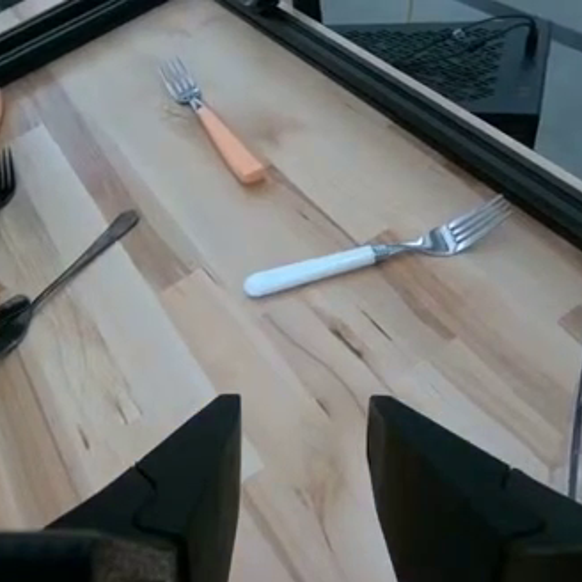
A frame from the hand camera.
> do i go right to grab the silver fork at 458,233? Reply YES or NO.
YES
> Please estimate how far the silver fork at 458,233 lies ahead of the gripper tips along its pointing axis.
I'd say 270 mm.
